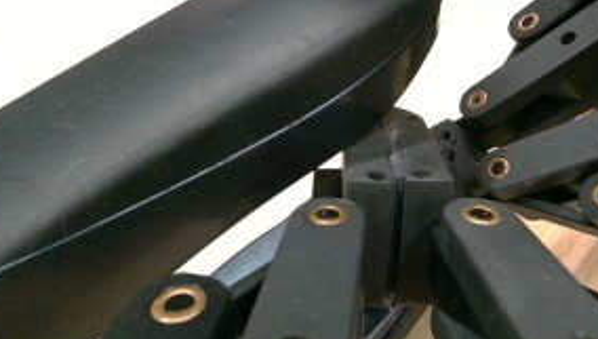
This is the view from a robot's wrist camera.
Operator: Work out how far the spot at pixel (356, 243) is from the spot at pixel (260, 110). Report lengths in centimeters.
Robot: 2.4 centimeters.
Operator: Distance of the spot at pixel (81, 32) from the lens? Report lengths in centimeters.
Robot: 27.0 centimeters.
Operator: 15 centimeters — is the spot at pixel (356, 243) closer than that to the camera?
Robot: Yes.
